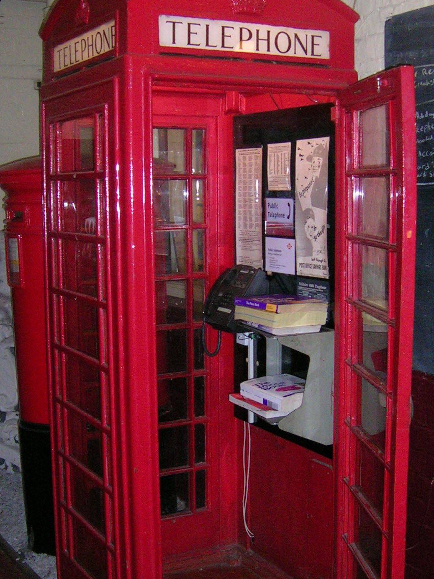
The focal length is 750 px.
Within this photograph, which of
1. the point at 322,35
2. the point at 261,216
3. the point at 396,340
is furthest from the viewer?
the point at 261,216

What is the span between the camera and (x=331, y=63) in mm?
3040

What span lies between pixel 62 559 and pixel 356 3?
2937mm

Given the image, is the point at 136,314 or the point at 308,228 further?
the point at 308,228

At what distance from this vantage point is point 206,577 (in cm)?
399

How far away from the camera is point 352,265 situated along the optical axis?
9.90ft

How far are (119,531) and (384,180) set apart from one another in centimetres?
173

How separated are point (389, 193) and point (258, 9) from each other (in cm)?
91

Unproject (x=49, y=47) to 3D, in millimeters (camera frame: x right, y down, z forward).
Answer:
(-742, -1069, 3329)

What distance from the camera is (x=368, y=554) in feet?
9.70

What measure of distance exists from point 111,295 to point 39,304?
1.42 m

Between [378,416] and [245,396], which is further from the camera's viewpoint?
[245,396]

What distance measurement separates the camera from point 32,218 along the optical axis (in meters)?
4.02

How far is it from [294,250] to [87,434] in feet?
4.16

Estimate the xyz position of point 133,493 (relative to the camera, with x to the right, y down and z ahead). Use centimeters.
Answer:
(-32, 79, 289)

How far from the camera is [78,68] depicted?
305 centimetres

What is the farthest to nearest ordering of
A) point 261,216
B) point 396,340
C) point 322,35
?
point 261,216 > point 322,35 > point 396,340

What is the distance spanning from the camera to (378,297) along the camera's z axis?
2.86 metres

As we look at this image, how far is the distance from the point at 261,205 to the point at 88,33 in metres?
1.19

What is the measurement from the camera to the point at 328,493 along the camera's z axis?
3.48 m

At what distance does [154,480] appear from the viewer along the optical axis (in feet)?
9.58

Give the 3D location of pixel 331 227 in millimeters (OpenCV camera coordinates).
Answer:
(500, -272, 3264)

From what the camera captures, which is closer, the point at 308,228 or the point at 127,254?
the point at 127,254
